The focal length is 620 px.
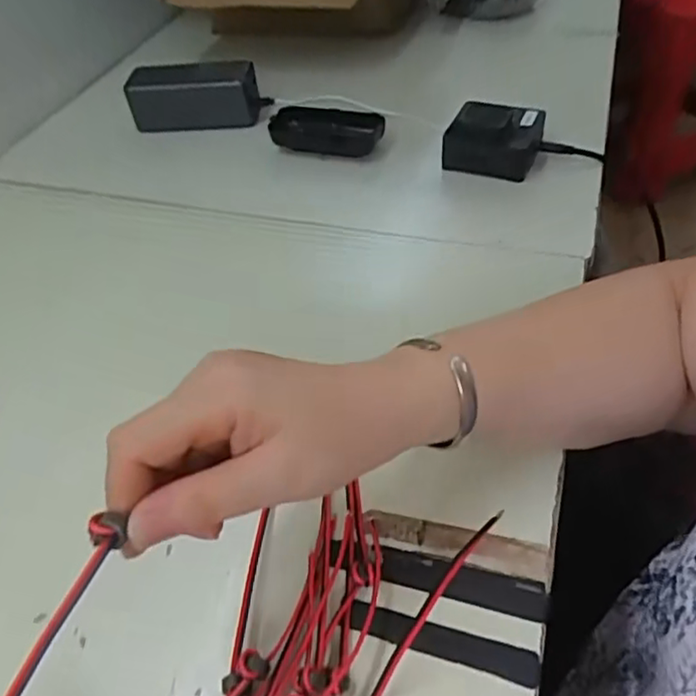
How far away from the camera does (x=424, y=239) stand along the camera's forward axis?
1.622 ft

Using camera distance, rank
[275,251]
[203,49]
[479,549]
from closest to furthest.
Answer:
[479,549] < [275,251] < [203,49]

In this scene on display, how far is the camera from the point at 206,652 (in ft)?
1.001

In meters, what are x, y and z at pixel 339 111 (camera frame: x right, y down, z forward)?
(-0.009, -0.231, 0.605)

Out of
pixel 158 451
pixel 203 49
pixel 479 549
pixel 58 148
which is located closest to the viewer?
pixel 158 451

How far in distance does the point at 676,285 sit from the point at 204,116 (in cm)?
47.4

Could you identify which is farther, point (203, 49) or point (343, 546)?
point (203, 49)

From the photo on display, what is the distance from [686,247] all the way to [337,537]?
1411 mm

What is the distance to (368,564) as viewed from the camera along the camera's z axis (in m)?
0.321

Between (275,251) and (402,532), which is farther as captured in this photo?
(275,251)

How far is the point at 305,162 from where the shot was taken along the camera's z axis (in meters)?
0.594

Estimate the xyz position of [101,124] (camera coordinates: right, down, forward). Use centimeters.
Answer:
(-27.6, -25.1, 69.6)

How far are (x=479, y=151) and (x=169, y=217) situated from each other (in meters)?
0.273

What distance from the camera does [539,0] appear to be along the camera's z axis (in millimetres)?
730

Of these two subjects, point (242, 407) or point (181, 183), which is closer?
point (242, 407)

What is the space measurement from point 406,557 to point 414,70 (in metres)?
0.572

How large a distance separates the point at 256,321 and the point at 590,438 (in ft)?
0.979

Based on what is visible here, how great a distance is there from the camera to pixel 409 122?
0.573 meters

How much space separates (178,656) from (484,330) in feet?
0.746

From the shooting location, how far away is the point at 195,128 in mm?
643

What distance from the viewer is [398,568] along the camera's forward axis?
32.7 cm

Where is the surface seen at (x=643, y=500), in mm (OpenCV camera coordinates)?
(268, 138, 562)

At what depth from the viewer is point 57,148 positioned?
710mm
